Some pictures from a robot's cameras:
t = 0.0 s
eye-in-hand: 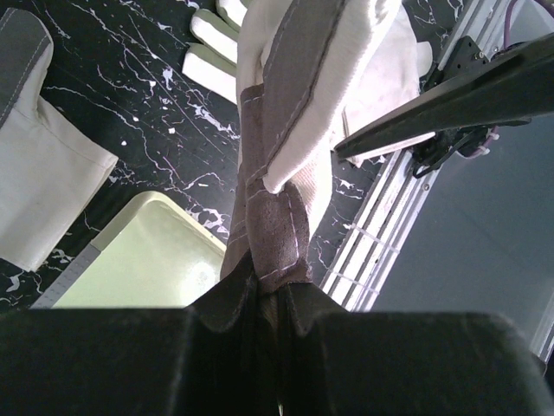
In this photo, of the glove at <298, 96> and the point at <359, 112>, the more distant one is the point at <359, 112>.
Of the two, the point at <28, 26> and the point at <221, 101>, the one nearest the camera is the point at <28, 26>.
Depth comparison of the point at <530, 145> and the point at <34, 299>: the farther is the point at <530, 145>.
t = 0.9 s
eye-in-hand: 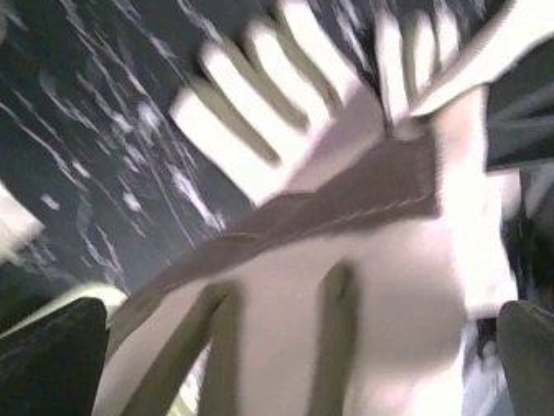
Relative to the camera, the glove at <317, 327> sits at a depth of 139 mm.
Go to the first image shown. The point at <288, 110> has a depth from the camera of 102 mm.
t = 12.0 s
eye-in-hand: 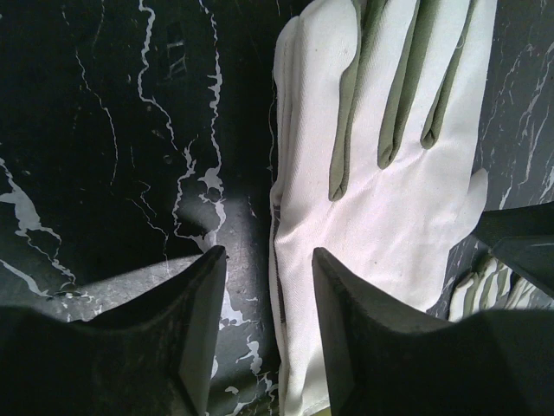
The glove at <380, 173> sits 177 mm from the camera.
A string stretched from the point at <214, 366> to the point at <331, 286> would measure 112 mm.
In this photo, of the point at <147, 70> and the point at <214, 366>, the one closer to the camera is the point at <147, 70>.
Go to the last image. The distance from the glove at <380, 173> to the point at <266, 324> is 105 mm.
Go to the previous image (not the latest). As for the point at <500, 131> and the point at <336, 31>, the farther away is the point at <336, 31>.
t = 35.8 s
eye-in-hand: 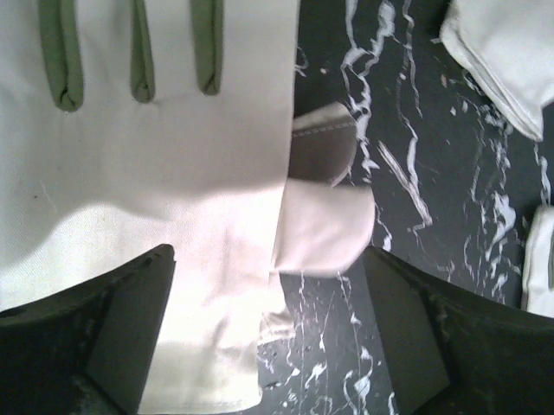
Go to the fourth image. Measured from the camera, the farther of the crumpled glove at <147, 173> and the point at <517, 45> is the point at <517, 45>.
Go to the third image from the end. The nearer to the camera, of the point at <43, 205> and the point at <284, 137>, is the point at <43, 205>.
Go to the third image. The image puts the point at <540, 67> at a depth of 280 mm.
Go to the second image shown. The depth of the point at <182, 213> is 424 mm.
